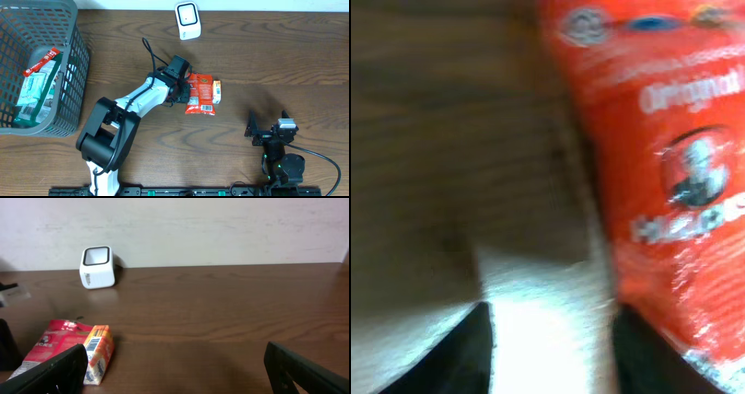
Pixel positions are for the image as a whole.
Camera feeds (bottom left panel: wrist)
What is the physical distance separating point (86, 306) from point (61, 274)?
258 mm

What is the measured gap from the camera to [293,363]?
0.07 metres

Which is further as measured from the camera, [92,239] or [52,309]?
[92,239]

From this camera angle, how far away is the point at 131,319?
375 millimetres

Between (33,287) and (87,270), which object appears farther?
(33,287)

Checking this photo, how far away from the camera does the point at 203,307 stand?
1.305ft

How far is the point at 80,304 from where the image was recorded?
43.2cm

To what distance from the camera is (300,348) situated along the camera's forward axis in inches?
11.33

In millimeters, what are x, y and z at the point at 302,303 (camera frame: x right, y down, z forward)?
(292, 18, 395)

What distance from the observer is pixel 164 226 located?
53.6 cm

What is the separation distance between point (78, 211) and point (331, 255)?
2.642 ft

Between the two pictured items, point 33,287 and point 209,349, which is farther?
point 33,287

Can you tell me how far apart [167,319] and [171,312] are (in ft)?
0.08

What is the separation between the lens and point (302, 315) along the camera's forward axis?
36.0cm

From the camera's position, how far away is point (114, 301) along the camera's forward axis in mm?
434

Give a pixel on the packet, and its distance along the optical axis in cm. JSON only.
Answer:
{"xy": [52, 342], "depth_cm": 28.2}

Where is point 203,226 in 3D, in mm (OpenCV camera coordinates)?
(91, -209, 532)

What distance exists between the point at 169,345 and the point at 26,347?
0.26 metres
